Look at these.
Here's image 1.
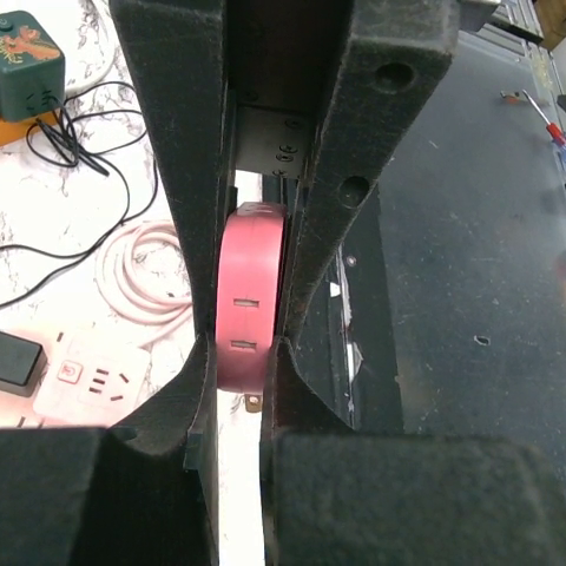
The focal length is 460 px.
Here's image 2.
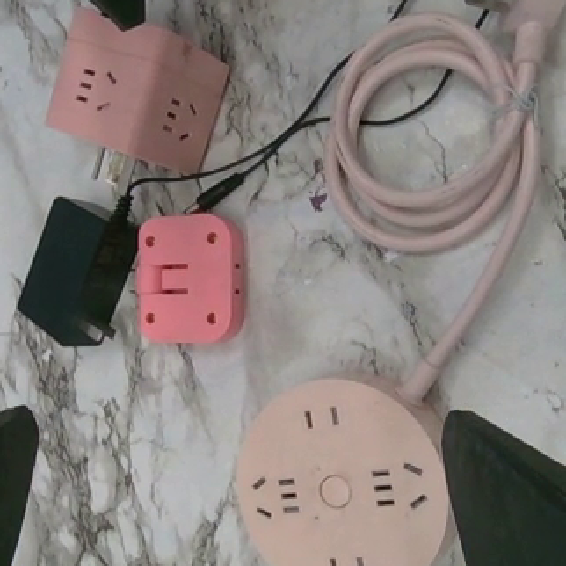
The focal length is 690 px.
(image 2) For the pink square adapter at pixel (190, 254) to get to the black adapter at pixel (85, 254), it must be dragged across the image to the left.
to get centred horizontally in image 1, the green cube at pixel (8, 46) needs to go right.
